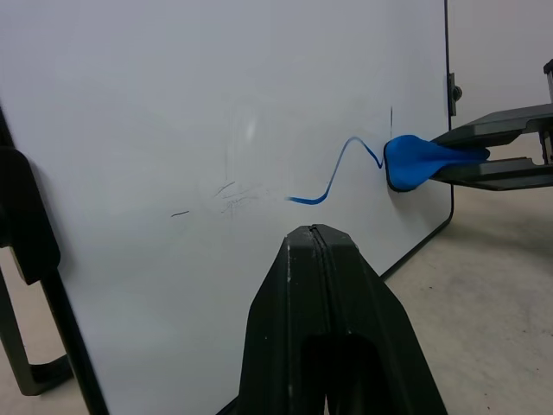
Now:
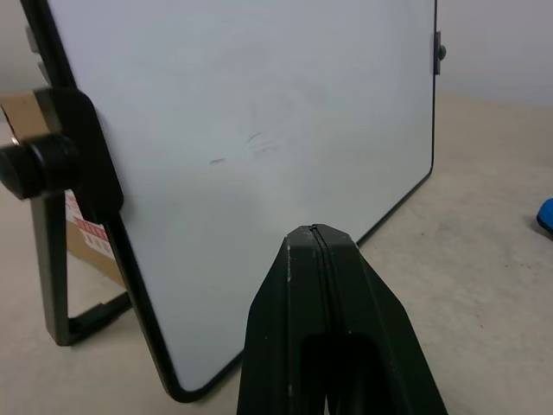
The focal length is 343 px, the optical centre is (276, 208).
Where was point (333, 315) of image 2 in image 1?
on the gripper
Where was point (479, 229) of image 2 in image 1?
[496, 285]
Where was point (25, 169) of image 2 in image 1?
out of view
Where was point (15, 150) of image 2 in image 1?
out of view
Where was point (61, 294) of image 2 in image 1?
moved
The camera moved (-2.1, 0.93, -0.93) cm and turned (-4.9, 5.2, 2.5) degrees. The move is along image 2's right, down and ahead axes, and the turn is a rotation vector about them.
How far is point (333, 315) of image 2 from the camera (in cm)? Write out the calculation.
Match in image 1: it moves with the camera, so can't triangulate
Depth by eye ≈ 6.1 cm
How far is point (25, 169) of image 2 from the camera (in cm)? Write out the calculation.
Match in image 1: out of view, so can't triangulate
Depth by eye ≈ 9.0 cm
